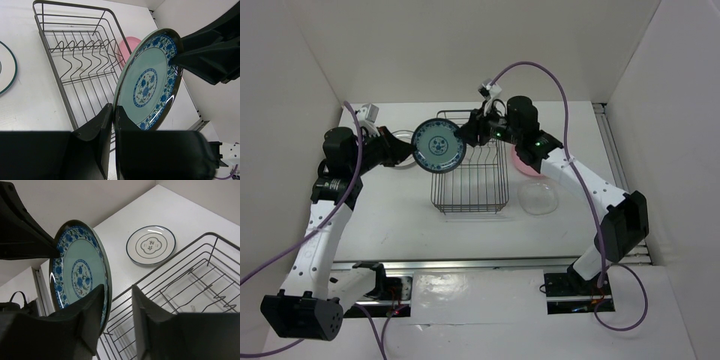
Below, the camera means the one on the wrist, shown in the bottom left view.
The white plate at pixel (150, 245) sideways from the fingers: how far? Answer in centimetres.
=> 10.6cm to the right
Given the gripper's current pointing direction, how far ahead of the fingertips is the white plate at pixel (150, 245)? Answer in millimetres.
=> ~340mm
